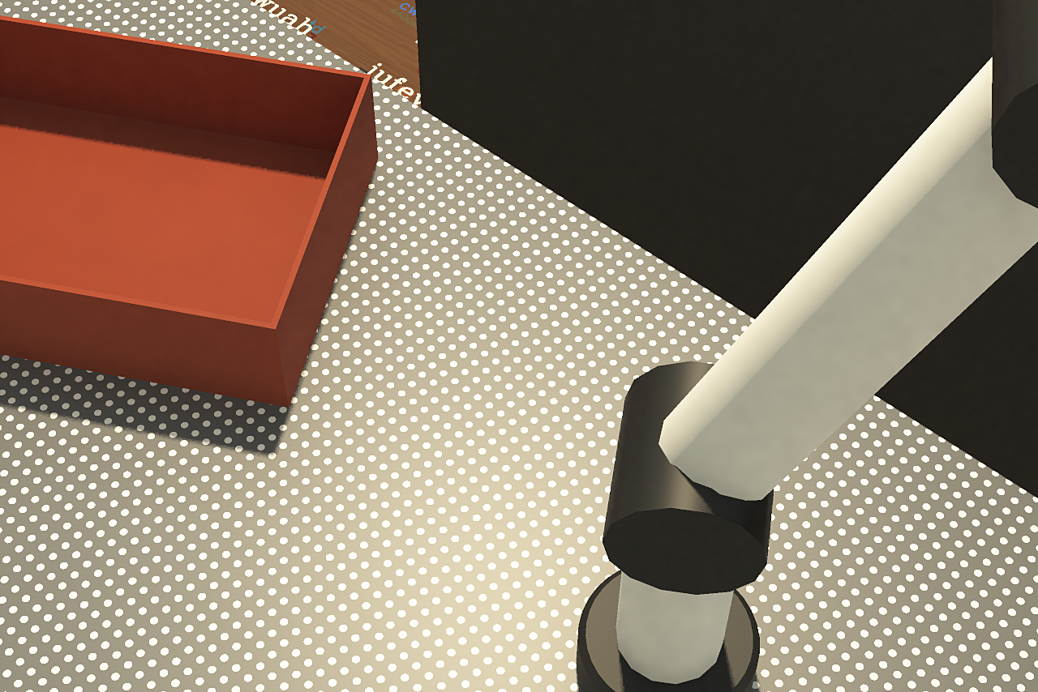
further back: the surface at (812, 362) or the surface at (700, 661):
surface at (700, 661)
nearer to lens (the surface at (268, 486) / the surface at (443, 69)):
surface at (268, 486)
camera-to-surface at (274, 237) distance (inches):
44.4
camera range to the surface at (127, 70) (inches):
45.4
the surface at (239, 340) observed depth (inches):
39.8
point-to-point distance the surface at (812, 362)–the surface at (700, 661) (inches):
10.3
measured distance the surface at (443, 69) to the surface at (274, 237) (inches):
29.2
